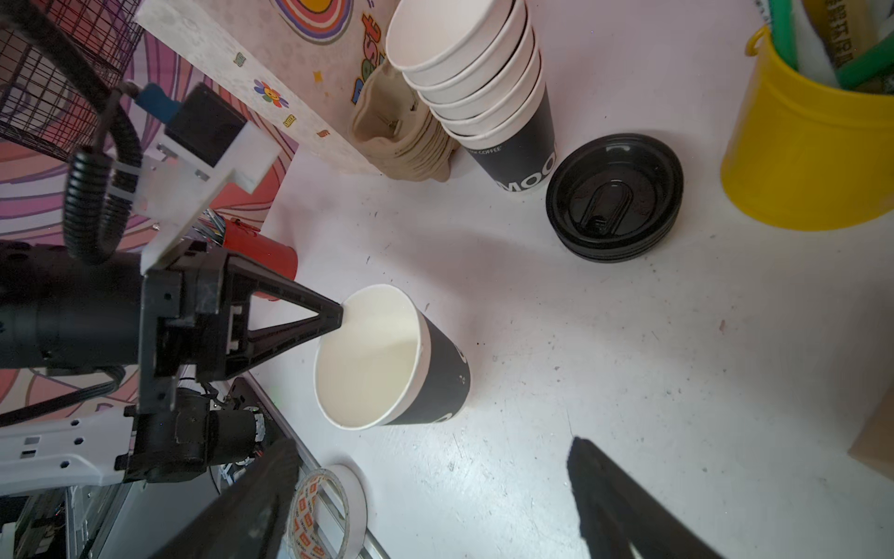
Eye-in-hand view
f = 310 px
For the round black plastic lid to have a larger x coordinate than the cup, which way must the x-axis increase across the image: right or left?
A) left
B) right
B) right
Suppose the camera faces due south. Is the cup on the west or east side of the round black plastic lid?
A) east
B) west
A) east
